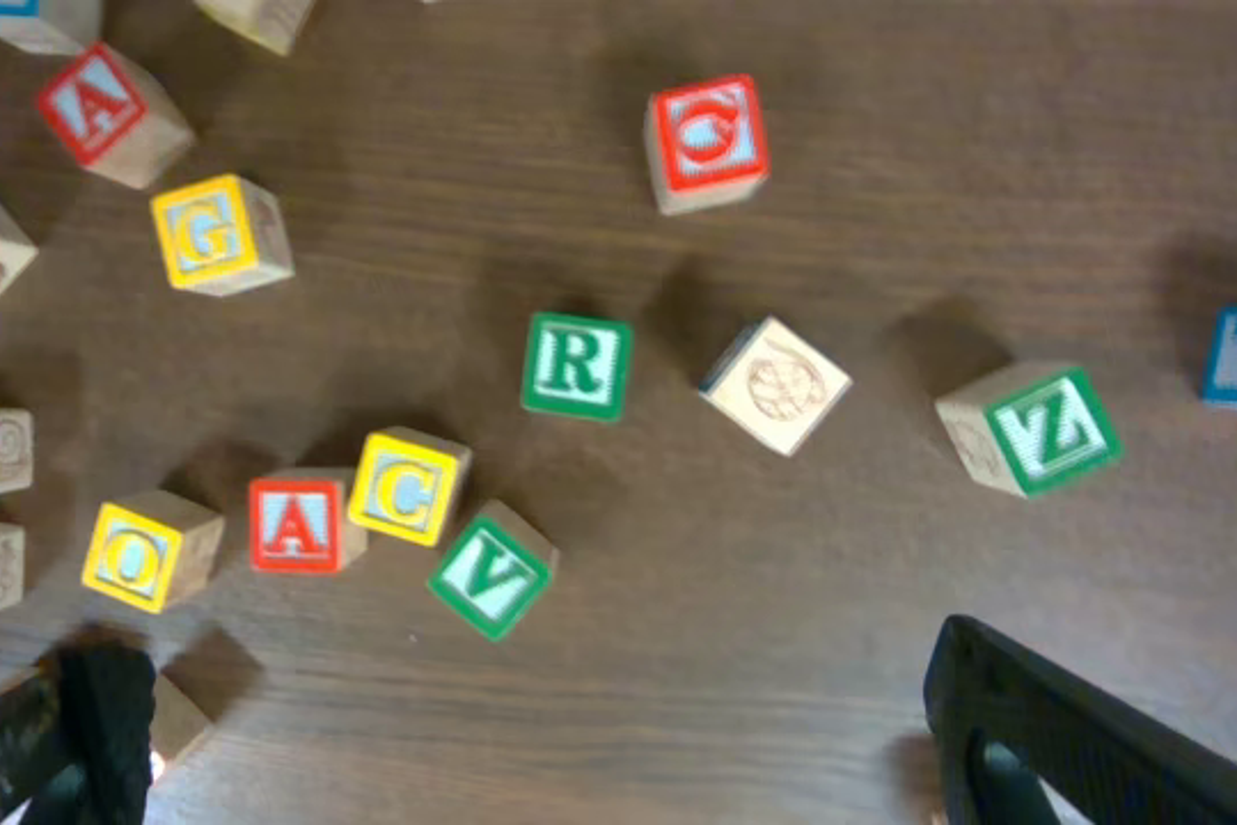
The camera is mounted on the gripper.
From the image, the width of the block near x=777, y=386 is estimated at 3.4 cm.
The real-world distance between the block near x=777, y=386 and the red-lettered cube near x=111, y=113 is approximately 23.0 cm.
